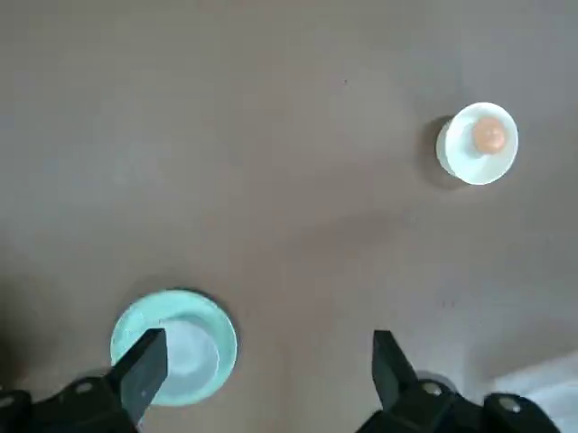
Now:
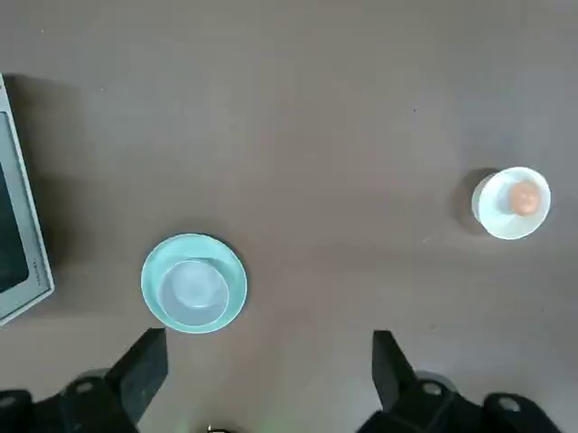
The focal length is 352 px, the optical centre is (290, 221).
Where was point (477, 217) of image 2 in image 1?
[449, 171]
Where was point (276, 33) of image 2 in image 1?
[171, 46]
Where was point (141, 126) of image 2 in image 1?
[56, 194]
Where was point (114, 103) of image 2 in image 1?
[15, 178]
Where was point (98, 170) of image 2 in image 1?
[24, 259]
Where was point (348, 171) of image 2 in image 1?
[299, 168]
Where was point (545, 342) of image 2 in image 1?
[560, 274]
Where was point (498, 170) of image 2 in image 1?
[453, 115]
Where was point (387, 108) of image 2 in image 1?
[317, 88]
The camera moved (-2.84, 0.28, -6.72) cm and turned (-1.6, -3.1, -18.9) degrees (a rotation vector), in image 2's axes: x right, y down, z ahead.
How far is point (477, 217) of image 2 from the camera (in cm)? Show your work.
Same point in image 1: (449, 171)
Lens distortion: small
Without the rotation = (449, 171) rotated by (1.6, 3.1, 18.9) degrees = (482, 219)
Parallax in x = 482 - 477 = 5 px, too small to triangulate
Depth by eye ≈ 59.5 cm
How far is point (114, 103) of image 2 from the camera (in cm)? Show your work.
Same point in image 1: (15, 178)
Lens distortion: small
Without the rotation = (15, 178) rotated by (1.6, 3.1, 18.9) degrees = (71, 89)
Parallax in x = 71 - 114 = -43 px
Pixels from centre = 71 - 290 = -219 px
Depth = (focal length · move right - pixels from centre · move ahead) / parallax = (352 · (-2.84) - (-219) · (-6.72)) / (-43) = (-999.68 - 1471.68) / (-43) = -2471.36 / (-43) = 57.5 cm
